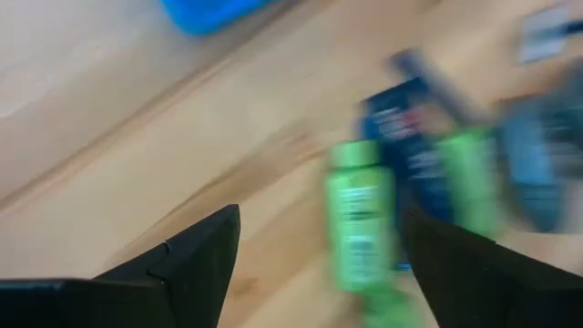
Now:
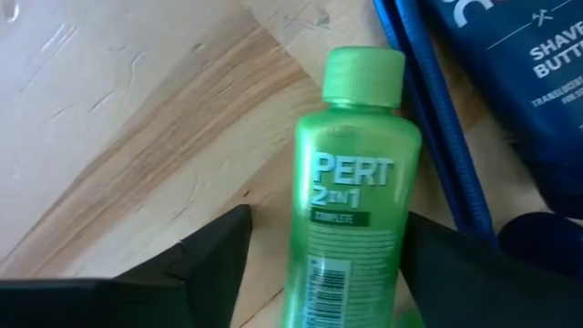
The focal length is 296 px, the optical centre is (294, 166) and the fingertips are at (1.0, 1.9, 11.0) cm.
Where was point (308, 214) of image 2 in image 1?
[342, 217]
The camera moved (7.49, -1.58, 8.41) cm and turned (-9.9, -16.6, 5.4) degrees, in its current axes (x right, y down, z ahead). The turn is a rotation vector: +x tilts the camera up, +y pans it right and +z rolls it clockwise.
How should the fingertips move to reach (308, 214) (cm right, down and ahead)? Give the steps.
Match in image 1: (342, 217)
Lens distortion: small
With the camera's turn undone = (342, 217) rotated by (9.9, 16.6, -5.4) degrees = (438, 158)
Parallax in x = 438 - 308 = 130 px
Pixels from centre = 438 - 294 = 144 px
Depth = (focal length × move right - pixels from centre × move ahead) / parallax = (296 × 7.49 - 144 × 8.41) / 130 = (2217.04 - 1211.04) / 130 = 1006 / 130 = 7.7 cm
Right of the camera = (x - centre x) × depth / focal length = (308 - 294) × 7.7 / 296 = 0.4 cm
Down from the camera = (y - centre y) × depth / focal length = (214 - 166) × 7.7 / 296 = 1.2 cm
Offset = (right, down, depth) - fingertips = (0.4, 1.2, 7.7) - (1.0, 1.9, 11.0) = (-0.6, -0.7, -3.3) cm
Would closing now pinch that exact spot? maybe
